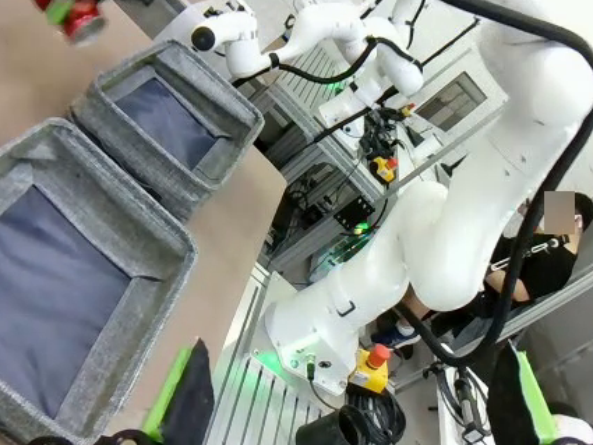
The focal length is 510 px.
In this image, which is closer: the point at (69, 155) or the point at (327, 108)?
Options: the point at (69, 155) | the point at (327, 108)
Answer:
the point at (69, 155)
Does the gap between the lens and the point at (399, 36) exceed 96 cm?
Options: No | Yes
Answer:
Yes
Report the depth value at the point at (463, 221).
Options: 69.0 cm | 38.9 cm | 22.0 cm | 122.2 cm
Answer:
69.0 cm
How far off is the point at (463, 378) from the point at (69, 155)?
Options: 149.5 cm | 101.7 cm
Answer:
101.7 cm
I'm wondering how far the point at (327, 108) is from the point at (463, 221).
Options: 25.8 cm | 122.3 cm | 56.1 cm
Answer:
122.3 cm
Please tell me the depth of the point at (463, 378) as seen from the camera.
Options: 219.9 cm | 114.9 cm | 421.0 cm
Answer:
114.9 cm
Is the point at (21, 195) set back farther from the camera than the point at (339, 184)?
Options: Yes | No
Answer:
No
